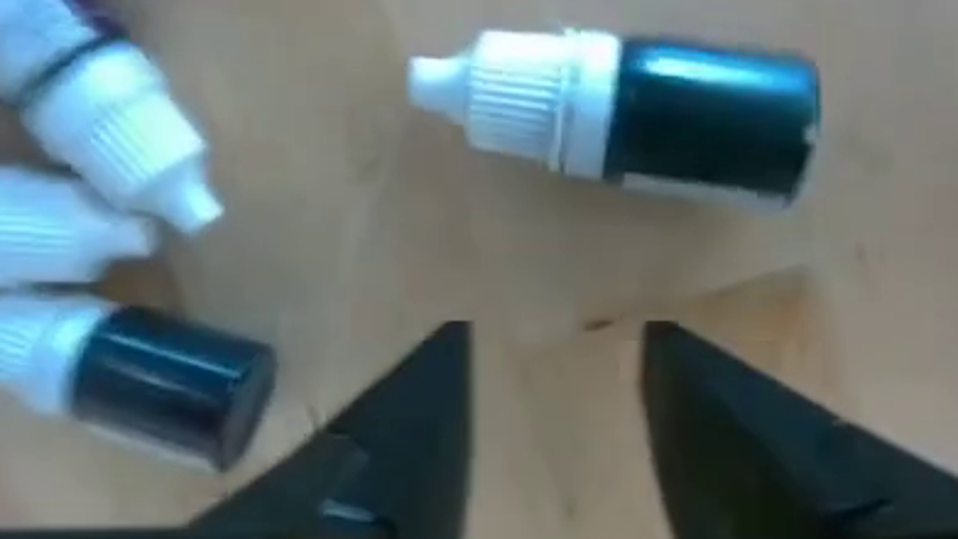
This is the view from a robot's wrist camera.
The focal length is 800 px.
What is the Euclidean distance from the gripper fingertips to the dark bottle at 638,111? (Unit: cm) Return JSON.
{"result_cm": 3.6}
